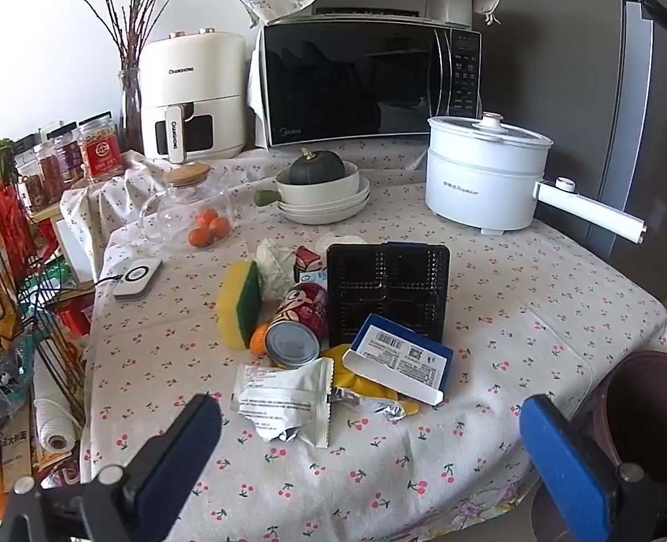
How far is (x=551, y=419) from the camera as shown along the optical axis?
0.272 feet

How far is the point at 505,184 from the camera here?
51.9cm

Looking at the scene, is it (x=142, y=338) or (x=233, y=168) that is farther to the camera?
(x=233, y=168)

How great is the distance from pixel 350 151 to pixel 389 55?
22.0 cm

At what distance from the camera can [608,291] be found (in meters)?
0.413

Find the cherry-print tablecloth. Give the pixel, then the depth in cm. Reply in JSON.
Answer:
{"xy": [530, 305], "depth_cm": 39.6}

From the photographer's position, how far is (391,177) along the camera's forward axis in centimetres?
76.6

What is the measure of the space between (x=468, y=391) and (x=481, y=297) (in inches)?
6.05

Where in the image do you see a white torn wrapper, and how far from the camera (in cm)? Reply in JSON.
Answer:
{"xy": [284, 401], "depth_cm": 28.0}

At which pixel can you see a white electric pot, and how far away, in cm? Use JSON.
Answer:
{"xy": [486, 175], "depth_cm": 52.0}

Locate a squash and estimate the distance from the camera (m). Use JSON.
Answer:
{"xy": [315, 169], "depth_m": 0.597}

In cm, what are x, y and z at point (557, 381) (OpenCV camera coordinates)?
(21.8, 10.6, 28.4)

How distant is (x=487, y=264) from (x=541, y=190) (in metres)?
0.186

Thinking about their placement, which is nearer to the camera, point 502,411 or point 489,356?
point 502,411

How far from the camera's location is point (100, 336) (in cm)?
38.9

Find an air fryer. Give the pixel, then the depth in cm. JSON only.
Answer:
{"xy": [191, 94], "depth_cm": 61.1}

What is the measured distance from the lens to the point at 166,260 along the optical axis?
0.543m

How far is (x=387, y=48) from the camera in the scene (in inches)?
22.99

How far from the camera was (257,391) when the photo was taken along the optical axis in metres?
0.294

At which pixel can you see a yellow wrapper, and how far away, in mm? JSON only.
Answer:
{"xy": [368, 389], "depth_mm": 301}

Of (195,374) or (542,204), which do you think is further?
(542,204)

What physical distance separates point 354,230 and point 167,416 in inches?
16.12

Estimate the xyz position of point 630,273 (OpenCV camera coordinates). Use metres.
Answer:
(0.705, -0.010, 0.631)
